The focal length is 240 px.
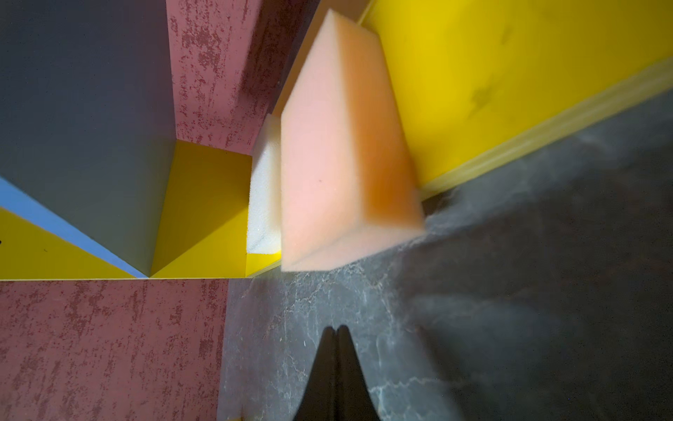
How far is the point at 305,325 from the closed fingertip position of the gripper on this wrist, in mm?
101

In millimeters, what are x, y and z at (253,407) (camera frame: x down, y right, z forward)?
(229, -93, 284)

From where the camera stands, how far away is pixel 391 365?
0.345 ft

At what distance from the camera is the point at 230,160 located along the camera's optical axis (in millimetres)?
407

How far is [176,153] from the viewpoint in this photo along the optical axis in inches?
14.46

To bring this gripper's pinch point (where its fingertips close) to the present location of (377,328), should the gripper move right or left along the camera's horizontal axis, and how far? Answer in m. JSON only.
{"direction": "right", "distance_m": 0.024}

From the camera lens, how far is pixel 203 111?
47.9 cm

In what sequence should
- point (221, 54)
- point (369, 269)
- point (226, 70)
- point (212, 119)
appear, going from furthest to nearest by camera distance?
point (212, 119) → point (226, 70) → point (221, 54) → point (369, 269)

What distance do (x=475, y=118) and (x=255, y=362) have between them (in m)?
0.343

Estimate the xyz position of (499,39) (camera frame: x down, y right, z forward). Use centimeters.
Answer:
(-4.5, 4.9, 6.9)

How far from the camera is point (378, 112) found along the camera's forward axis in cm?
9.5

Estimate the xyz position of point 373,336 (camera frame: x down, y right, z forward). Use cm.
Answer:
(6.1, 2.1, 11.7)

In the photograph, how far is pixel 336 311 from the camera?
5.87 inches

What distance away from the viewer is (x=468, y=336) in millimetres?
78

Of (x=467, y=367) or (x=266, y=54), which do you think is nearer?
(x=467, y=367)

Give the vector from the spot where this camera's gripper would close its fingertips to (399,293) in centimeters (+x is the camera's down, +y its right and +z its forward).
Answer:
(-1.3, 3.1, 1.2)

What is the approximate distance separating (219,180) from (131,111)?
22.4 cm

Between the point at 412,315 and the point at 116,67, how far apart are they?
0.203 meters

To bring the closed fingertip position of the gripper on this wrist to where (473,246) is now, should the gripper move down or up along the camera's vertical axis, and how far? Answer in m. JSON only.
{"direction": "up", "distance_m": 0.037}

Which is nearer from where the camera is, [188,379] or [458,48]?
[458,48]

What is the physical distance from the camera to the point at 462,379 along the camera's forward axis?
7.8cm

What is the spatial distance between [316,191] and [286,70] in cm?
30.3

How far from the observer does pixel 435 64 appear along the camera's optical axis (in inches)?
3.44

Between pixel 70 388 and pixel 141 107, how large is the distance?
631mm

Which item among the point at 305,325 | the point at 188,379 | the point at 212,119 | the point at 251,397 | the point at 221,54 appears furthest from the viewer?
the point at 188,379

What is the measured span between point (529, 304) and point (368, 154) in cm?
6.2

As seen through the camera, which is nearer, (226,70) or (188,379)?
(226,70)
